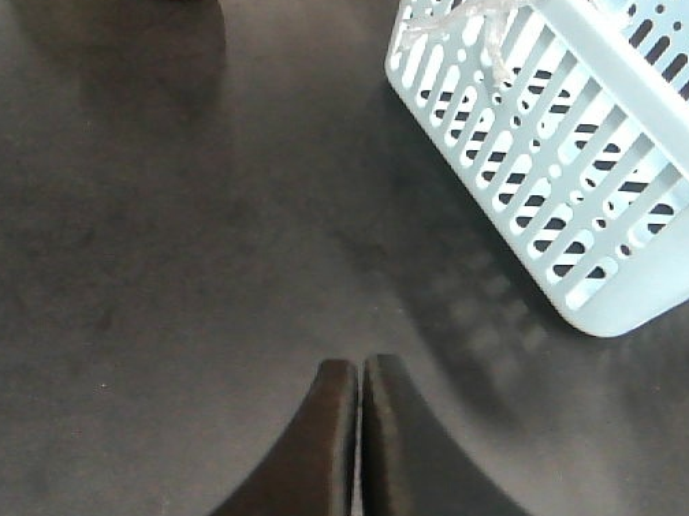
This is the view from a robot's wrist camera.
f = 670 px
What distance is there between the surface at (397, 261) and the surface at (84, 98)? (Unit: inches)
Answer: roughly 7.6 in
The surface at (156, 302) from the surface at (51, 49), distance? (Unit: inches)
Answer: Roughly 6.9 in.
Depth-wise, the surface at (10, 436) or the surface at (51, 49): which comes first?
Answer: The surface at (10, 436), by the look of it.
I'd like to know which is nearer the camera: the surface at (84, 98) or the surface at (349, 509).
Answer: The nearer one is the surface at (349, 509).
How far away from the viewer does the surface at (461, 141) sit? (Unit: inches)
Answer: About 14.9 in.
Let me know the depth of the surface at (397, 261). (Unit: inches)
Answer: About 14.3 in from the camera.
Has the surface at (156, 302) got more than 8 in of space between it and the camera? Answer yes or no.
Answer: yes
